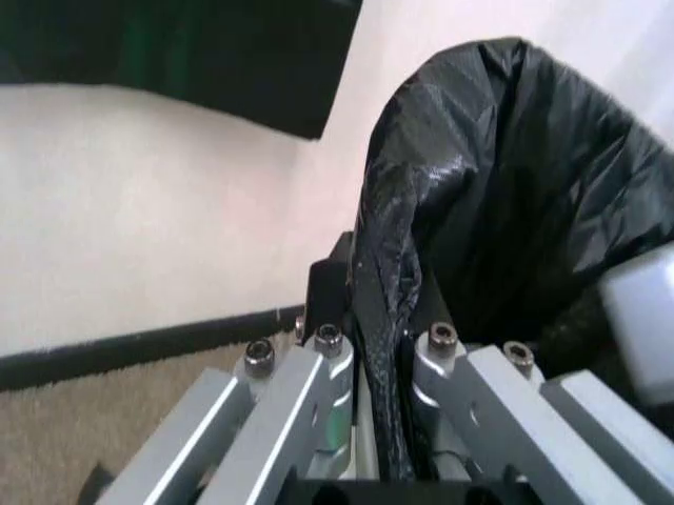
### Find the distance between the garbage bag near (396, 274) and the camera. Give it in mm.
103 mm.

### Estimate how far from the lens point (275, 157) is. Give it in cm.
46.6 cm.

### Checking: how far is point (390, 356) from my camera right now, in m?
0.095 m.

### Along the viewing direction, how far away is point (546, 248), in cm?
16.1 cm.

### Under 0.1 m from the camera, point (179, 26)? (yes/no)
No.

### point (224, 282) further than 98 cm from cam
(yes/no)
No.

